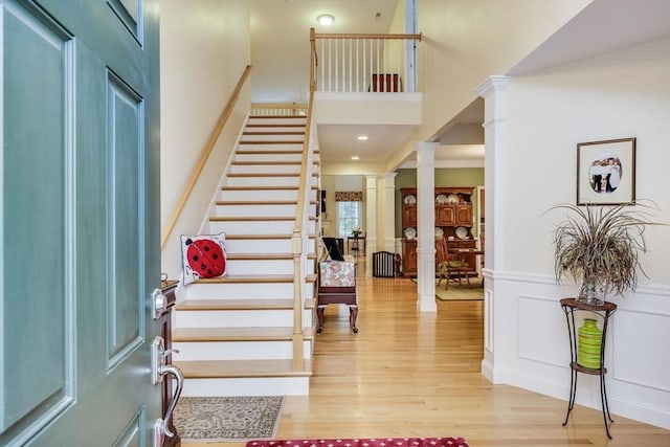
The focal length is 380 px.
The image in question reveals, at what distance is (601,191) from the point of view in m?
2.62

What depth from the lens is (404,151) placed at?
6320mm

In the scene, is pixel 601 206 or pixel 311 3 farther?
pixel 311 3

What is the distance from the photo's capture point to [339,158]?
315 inches

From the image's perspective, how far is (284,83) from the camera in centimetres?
1028

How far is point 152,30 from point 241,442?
2174 mm

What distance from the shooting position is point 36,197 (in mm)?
489

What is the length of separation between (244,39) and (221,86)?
67.5 inches

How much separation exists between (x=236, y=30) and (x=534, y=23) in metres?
4.26

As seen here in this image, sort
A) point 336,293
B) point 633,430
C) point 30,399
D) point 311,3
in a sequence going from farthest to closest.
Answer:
1. point 311,3
2. point 336,293
3. point 633,430
4. point 30,399

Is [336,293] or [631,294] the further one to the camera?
[336,293]

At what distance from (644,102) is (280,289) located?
3037 millimetres

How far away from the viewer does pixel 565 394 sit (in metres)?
2.73

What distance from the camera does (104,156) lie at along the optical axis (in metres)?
0.67

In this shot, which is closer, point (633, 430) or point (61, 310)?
point (61, 310)

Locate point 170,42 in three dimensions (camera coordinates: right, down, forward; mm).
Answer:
(-1351, -1484, 3088)

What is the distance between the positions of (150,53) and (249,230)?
3334mm

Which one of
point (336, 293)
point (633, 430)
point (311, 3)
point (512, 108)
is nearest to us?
point (633, 430)

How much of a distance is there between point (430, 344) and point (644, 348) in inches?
71.4

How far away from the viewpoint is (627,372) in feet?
8.21

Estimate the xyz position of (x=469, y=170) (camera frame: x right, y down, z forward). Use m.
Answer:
(3.18, -1.26, 8.91)

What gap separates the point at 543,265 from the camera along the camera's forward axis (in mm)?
2846

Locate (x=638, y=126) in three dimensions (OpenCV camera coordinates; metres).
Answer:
(1.99, -0.64, 2.47)
